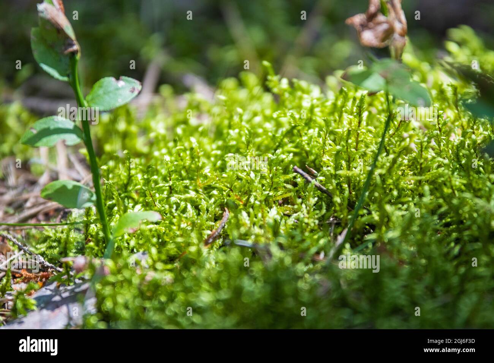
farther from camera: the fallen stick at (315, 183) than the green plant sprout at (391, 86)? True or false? True
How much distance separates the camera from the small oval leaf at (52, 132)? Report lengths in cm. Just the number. 22.1
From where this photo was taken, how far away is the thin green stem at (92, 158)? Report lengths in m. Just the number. 0.227
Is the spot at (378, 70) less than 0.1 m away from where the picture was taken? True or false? False
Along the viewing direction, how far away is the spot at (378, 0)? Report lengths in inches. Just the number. 8.4
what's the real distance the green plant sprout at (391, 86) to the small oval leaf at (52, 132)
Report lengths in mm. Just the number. 116
